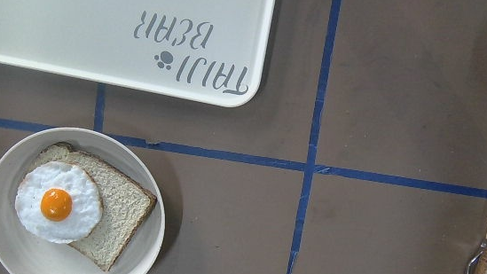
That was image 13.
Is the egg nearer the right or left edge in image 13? Left
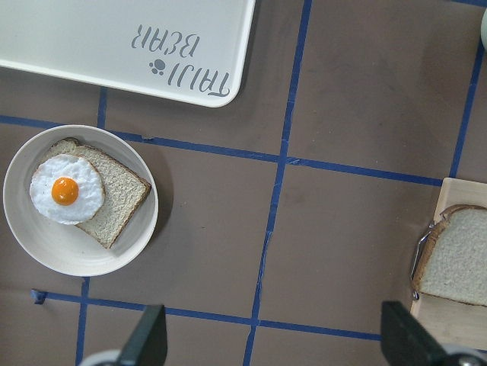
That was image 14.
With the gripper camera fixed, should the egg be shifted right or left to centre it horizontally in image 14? Right
